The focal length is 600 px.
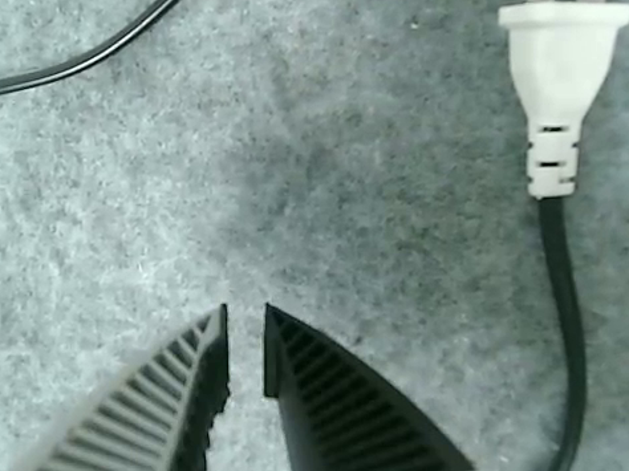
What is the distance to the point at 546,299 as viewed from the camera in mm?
133

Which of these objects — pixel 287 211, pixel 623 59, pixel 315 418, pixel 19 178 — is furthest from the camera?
pixel 19 178

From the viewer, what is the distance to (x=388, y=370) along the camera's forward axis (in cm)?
14.4

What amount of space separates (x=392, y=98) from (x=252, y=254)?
0.051 metres

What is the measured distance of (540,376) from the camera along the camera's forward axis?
13.4 cm

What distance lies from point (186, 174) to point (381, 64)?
56 mm

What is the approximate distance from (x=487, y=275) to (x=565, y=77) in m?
0.045

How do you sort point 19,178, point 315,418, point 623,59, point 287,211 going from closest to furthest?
point 315,418 → point 623,59 → point 287,211 → point 19,178

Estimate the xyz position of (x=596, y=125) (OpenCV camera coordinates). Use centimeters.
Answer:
(5.9, -2.3, 12.9)

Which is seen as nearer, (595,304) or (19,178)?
(595,304)

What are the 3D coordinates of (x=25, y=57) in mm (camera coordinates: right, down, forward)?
(-81, -50, 166)

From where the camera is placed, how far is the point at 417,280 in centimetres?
14.0

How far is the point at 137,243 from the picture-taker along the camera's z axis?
16.0 centimetres

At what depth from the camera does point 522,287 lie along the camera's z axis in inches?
5.29

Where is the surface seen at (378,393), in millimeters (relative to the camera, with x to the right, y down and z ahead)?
(10, 26, 98)

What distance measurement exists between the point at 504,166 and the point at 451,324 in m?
0.038

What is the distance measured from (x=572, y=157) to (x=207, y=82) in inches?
3.45

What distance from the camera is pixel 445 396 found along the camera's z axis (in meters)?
0.140

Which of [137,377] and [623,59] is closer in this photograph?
[137,377]

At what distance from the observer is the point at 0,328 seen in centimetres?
17.3

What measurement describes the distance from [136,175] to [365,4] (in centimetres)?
7.3

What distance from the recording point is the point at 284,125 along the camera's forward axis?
147 millimetres

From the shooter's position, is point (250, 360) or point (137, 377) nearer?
point (137, 377)
